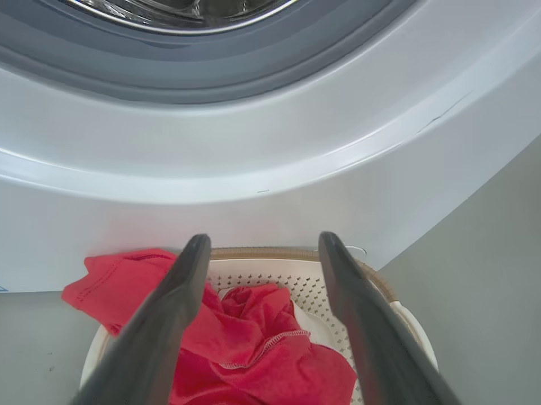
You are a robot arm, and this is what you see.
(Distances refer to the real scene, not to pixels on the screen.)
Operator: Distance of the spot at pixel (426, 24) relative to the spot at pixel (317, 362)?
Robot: 271 millimetres
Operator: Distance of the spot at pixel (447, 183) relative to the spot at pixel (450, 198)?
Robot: 33 millimetres
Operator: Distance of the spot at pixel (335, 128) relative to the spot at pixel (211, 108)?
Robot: 91 millimetres
